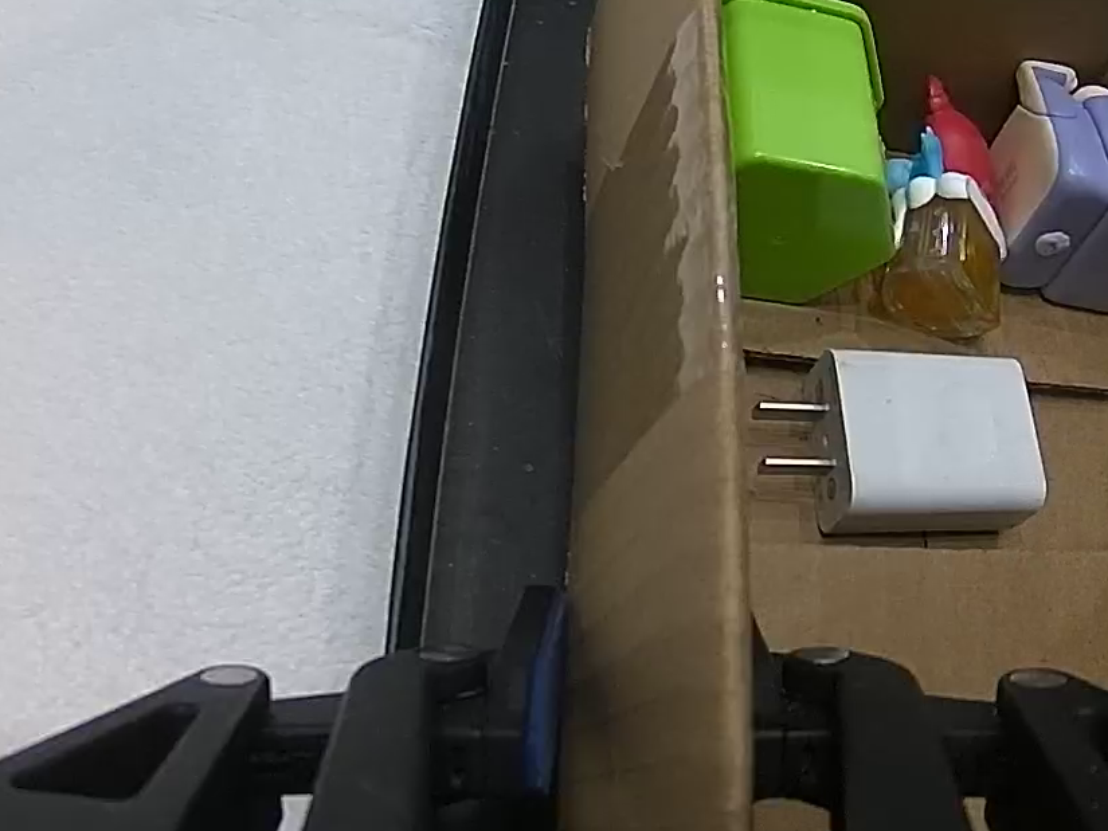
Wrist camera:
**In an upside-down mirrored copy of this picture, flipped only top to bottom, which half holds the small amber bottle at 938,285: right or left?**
Right.

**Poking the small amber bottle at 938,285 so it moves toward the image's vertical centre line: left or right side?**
Right.

